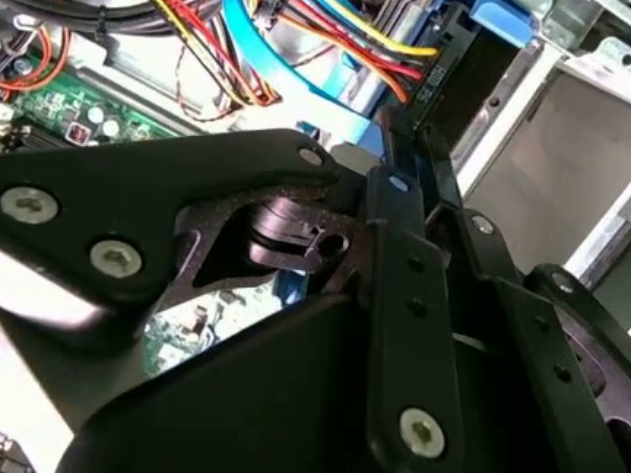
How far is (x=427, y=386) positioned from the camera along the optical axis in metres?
0.07

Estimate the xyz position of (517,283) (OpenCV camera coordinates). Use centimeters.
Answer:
(4.0, 0.9, 11.3)

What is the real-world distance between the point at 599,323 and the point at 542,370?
3.6 cm

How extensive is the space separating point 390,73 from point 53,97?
219 millimetres

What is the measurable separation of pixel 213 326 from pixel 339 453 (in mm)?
303

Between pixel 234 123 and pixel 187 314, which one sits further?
pixel 187 314

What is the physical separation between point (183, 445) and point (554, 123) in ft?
0.82

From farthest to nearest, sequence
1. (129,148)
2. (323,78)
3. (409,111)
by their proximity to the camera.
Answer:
(323,78)
(409,111)
(129,148)

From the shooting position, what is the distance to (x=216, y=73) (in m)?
0.24

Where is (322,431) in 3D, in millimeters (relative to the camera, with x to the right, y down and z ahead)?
(1, 23, 71)

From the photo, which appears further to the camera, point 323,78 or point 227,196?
point 323,78

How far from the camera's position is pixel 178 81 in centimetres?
31.0

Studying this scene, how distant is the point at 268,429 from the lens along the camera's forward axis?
68mm

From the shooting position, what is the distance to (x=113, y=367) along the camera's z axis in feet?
0.24

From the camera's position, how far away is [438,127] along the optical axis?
0.17 meters

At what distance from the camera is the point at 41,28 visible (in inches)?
10.84

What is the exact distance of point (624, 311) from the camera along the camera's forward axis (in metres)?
0.17

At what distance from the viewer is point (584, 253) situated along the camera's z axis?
0.17 meters

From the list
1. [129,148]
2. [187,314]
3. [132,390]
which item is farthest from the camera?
[187,314]

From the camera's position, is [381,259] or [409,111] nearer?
[381,259]

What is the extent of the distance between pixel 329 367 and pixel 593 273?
119 mm

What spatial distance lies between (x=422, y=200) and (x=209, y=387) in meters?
0.08

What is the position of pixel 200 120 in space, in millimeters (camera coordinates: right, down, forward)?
(-61, -62, 312)
